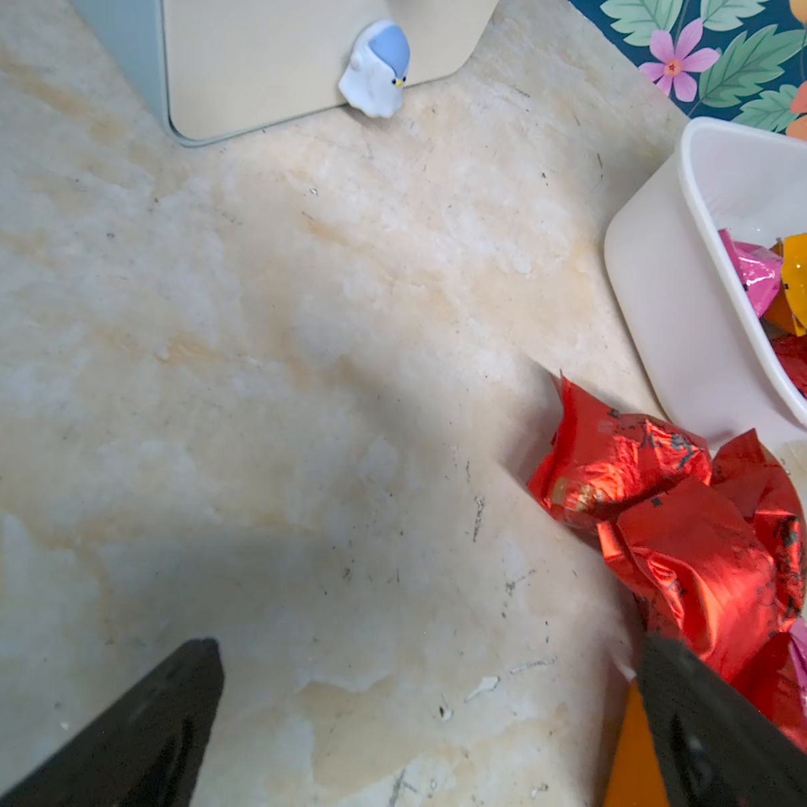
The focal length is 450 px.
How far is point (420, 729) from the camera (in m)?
0.146
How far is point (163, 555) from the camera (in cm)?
13.0
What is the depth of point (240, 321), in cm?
16.1
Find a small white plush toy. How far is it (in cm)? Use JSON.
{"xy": [373, 79], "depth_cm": 18.5}
